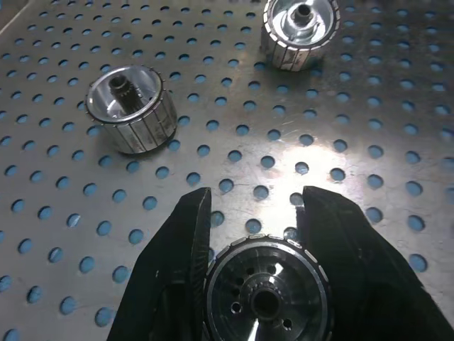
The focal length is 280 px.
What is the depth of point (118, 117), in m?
0.114
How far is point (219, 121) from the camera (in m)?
0.140
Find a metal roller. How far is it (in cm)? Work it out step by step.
Location: (128, 101)
Opposite edges: (110, 71), (155, 147)
Size in pixels = sqrt((155 - 110)**2 + (147 - 71)**2) = 88 px
Real size ~ 3.9 cm
Depth = focal length * real size / size in pixels = 280 * 3.9 / 88 = 12.4 cm
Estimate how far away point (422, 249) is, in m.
0.102
